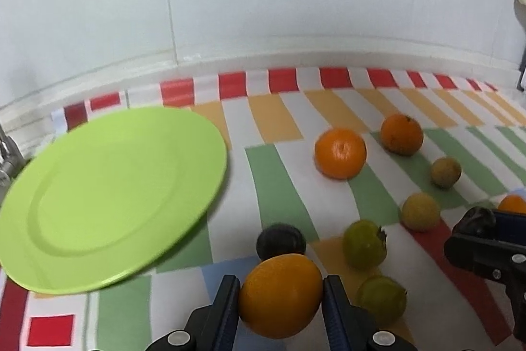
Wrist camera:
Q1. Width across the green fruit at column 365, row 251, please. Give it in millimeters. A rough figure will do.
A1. 25

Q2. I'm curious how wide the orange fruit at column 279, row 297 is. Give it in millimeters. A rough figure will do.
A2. 36

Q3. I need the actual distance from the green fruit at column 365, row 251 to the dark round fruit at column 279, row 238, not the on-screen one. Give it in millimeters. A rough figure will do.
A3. 49

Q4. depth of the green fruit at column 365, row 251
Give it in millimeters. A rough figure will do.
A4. 160

